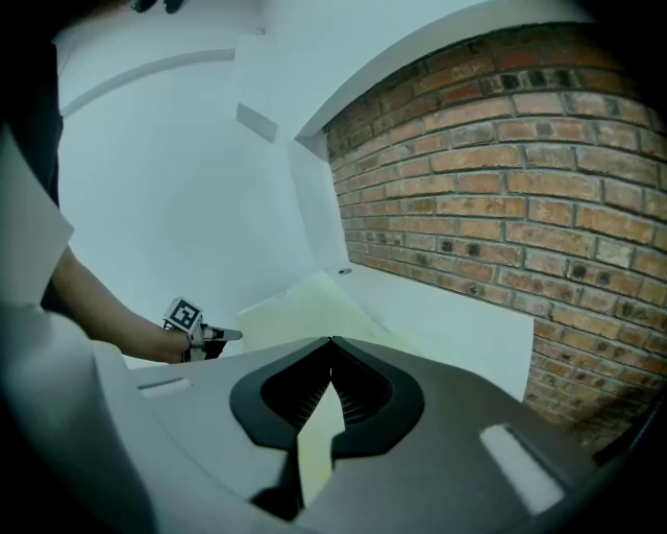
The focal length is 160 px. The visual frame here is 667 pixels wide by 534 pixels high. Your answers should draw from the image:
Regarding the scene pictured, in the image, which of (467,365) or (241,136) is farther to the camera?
(241,136)

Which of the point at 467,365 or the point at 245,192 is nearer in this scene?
the point at 467,365

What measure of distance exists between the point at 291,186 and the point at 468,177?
66.9 centimetres

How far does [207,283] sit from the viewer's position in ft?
2.06

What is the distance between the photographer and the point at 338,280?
0.71m

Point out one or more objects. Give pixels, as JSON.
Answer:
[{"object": "brick wall", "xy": [520, 155]}]

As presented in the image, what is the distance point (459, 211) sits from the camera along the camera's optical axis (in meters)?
0.35

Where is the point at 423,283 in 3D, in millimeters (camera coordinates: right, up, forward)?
(322, -72, 527)

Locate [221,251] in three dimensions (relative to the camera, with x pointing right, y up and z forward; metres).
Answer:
(-0.530, 0.054, 0.640)

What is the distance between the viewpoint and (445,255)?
1.394 ft

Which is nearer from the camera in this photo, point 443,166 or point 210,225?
point 443,166

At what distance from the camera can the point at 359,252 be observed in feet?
2.54

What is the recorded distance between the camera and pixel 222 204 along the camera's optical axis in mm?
605

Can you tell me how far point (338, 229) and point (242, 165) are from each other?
573 millimetres

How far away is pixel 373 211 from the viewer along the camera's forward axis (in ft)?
1.98

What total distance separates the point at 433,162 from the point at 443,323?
44.0cm

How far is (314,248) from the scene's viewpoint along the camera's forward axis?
773 millimetres

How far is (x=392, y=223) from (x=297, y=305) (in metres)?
0.47
